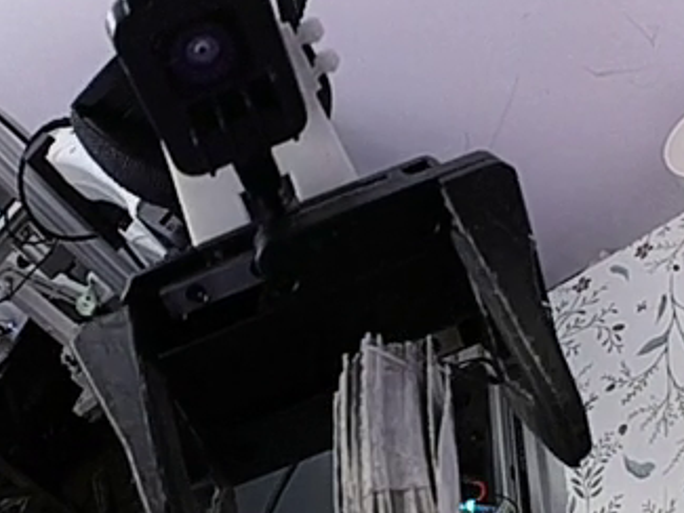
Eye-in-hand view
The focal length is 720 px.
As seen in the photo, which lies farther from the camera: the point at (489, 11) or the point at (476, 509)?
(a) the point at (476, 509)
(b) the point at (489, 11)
b
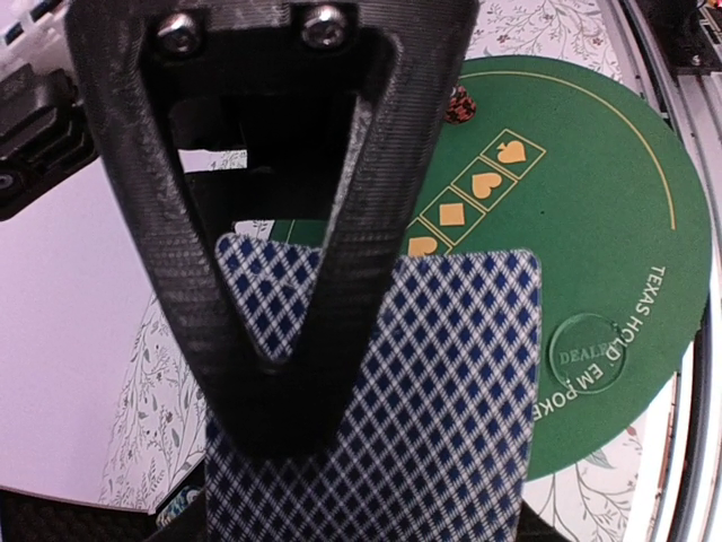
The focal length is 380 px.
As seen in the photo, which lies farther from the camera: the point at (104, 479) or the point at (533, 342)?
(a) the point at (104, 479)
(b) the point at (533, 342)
a
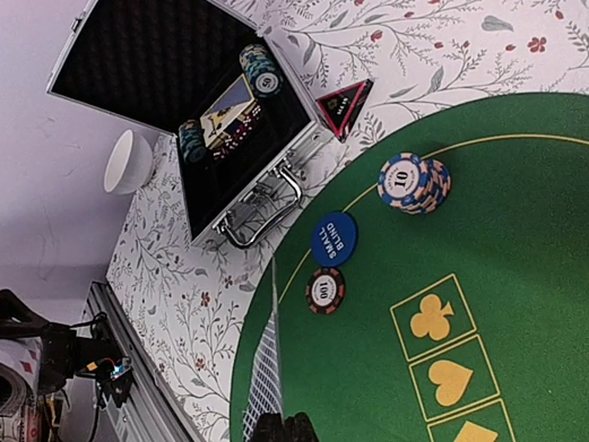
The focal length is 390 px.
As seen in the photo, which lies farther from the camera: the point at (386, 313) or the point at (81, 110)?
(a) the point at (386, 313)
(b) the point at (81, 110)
b
